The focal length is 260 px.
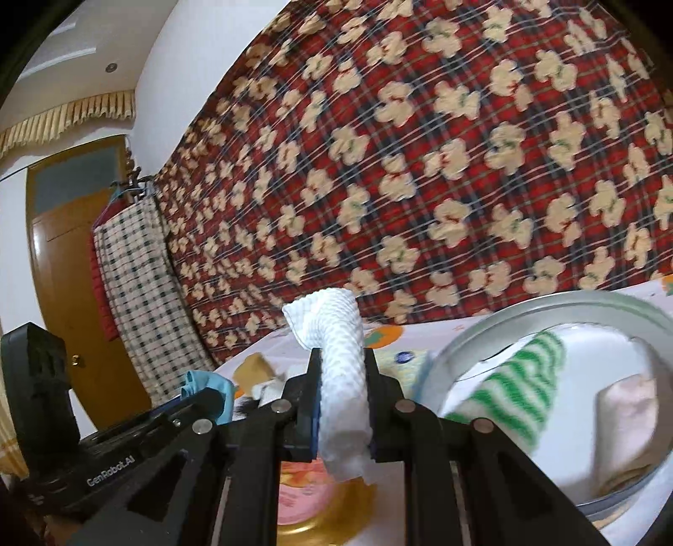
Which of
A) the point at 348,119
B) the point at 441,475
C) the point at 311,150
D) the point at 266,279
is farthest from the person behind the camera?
the point at 266,279

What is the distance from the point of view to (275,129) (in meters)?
0.476

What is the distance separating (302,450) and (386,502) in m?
0.163

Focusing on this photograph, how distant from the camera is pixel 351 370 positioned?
92 millimetres

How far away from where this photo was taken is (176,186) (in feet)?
2.726

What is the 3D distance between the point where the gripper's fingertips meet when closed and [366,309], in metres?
0.406

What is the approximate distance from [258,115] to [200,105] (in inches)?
12.52

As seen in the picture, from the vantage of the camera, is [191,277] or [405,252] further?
[191,277]

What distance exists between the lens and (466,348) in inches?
10.44

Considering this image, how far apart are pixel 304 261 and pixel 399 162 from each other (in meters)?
0.293

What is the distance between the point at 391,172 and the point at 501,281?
0.253 meters

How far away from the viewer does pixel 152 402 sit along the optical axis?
93.3 centimetres

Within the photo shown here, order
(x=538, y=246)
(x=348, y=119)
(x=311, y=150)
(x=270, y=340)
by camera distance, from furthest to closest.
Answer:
(x=270, y=340) > (x=311, y=150) > (x=348, y=119) > (x=538, y=246)

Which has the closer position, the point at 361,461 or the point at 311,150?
the point at 361,461

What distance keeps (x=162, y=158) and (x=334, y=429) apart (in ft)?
4.088

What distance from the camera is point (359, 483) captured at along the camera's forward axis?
14.9 cm

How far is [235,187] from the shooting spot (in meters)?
0.607

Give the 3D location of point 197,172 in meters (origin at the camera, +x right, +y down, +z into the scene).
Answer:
(-0.476, -0.393, 0.708)

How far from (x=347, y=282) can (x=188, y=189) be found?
71.8 centimetres

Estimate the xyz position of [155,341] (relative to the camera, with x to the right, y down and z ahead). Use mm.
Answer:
(-842, 238, 951)

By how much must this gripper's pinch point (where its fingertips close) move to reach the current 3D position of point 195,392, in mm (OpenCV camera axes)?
(-99, 34, 16)

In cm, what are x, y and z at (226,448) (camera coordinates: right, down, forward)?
(-3.5, 4.9, 6.3)

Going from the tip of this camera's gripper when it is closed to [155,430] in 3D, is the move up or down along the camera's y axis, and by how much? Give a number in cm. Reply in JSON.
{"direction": "down", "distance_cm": 4.0}

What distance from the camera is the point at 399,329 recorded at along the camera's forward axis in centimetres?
49.8

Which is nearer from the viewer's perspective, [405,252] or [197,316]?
[405,252]

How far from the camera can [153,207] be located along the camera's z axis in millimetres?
935

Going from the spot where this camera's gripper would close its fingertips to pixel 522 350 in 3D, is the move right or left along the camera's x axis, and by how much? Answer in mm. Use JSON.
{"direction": "right", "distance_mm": 168}
